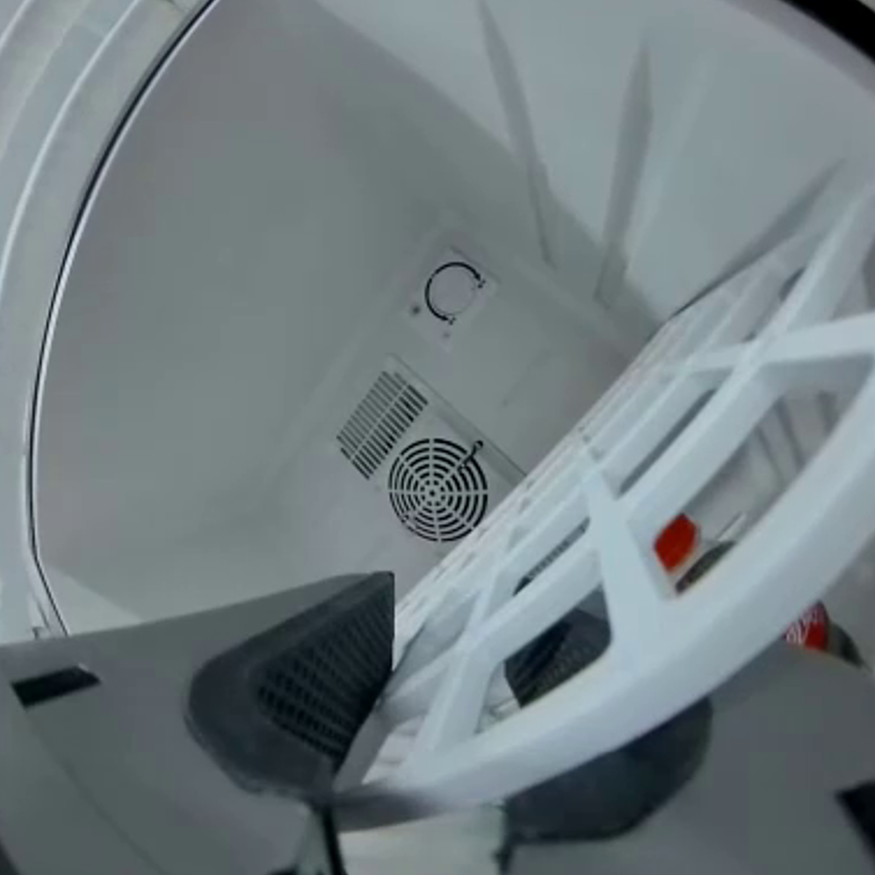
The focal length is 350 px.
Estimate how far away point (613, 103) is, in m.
0.061
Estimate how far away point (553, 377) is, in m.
0.232
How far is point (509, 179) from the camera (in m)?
0.133
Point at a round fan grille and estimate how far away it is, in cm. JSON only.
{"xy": [439, 486], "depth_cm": 24.8}
